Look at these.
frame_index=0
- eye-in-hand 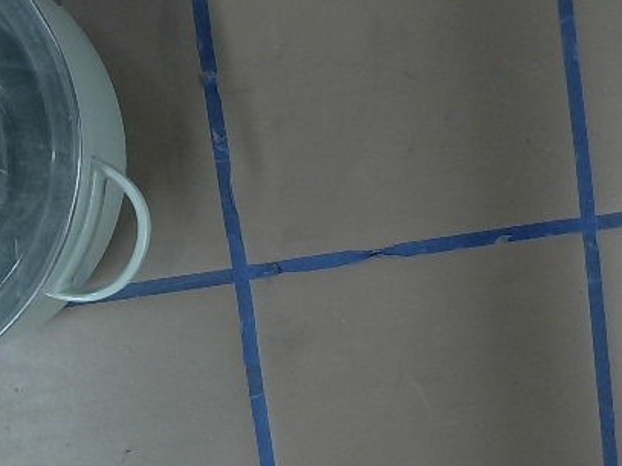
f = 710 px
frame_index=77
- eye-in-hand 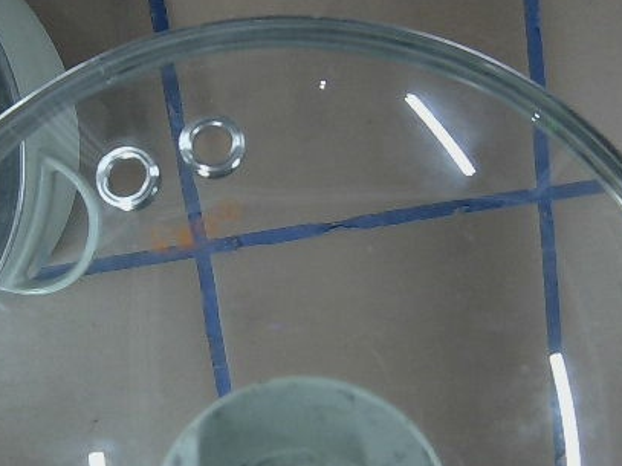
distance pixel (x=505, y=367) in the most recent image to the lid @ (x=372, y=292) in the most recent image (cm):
11.1
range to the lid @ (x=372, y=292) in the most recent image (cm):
49.2
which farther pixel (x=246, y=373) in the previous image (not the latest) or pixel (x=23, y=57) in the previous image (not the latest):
pixel (x=246, y=373) in the previous image (not the latest)
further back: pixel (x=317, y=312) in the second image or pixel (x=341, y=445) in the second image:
pixel (x=317, y=312) in the second image
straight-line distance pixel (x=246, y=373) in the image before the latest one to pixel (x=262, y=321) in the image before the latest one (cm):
3.7
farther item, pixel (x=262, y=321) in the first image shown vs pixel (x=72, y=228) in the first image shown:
pixel (x=262, y=321) in the first image shown
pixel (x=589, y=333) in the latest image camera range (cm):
51.4
